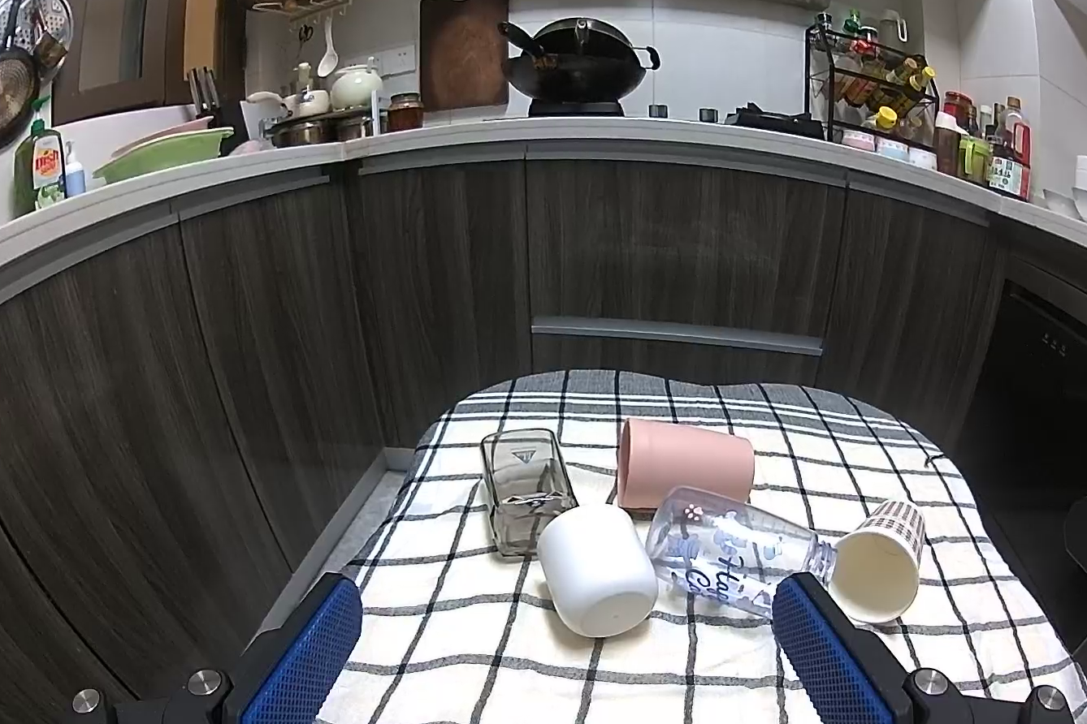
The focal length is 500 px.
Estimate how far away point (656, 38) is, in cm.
104.3
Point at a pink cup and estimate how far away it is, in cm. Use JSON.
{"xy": [660, 458], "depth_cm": 37.5}
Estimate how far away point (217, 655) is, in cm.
59.1
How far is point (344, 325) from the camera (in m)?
0.952
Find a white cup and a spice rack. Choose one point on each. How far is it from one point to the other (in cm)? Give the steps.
White cup: at (593, 557), depth ≈ 28.7 cm
Spice rack: at (823, 76), depth ≈ 93.1 cm
Offset across the image ≈ 121.0 cm
Depth offset = 93.1 - 28.7 = 64.4 cm
Straight-line distance = √(offset across the image² + depth offset²) = √(121.0² + 64.4²) = 137.1 cm
